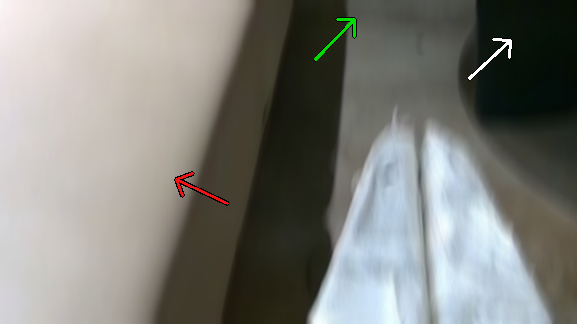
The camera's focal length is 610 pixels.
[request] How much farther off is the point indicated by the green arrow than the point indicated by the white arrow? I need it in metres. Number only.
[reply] 0.524
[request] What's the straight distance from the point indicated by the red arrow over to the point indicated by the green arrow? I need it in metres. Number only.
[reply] 1.214
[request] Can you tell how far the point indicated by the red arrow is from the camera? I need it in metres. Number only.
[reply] 0.490
